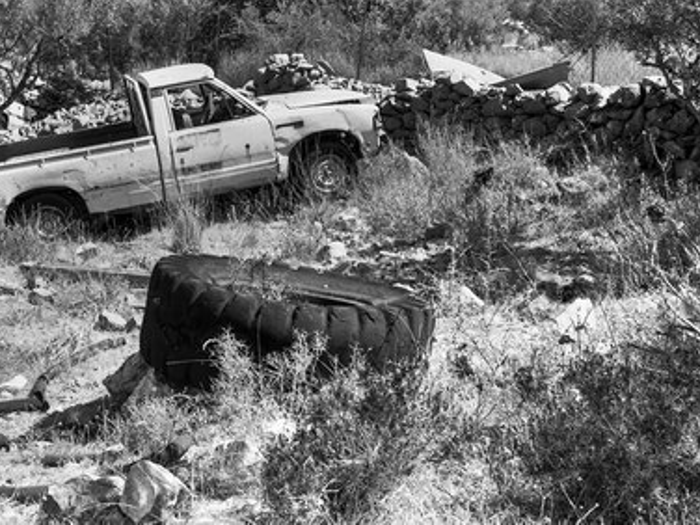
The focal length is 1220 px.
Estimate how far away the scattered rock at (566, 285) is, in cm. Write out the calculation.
Endpoints: (536, 286), (596, 288)
Physical size ≈ 39.6 cm
Size in pixels = √((596 - 536)² + (288 - 286)²) = 60 px
Distance = focal length × physical size / size in pixels = 1220 × 39.6 / 60 = 805.2 cm
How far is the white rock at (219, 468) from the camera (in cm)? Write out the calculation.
Endpoints: (184, 458), (264, 458)
Physical size ≈ 34.1 cm
Size in pixels = 264 - 184 = 80 px
Distance = focal length × physical size / size in pixels = 1220 × 34.1 / 80 = 520.0 cm
